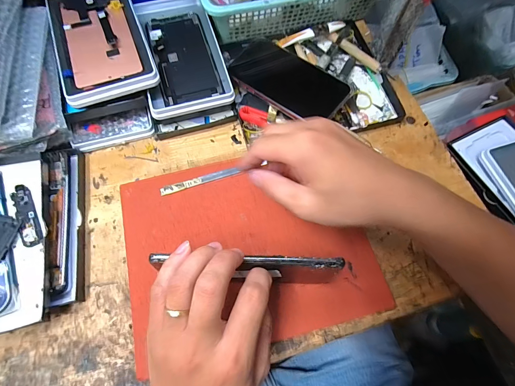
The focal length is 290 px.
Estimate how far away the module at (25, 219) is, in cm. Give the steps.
Edges: (18, 184), (35, 245)
True size parallel to the image plane ≈ 6.5 cm
Size in the image = √((35 − 18)² + (245 − 184)²) = 63 px
Depth = focal length × true size / size in the image = 290 × 6.5 / 63 = 29.9 cm
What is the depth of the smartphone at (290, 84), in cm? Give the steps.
Edges: (237, 55), (336, 112)
True size parallel to the image plane ≈ 14.4 cm
Size in the image = √((336 − 237)² + (112 − 55)²) = 114 px
Depth = focal length × true size / size in the image = 290 × 14.4 / 114 = 36.6 cm
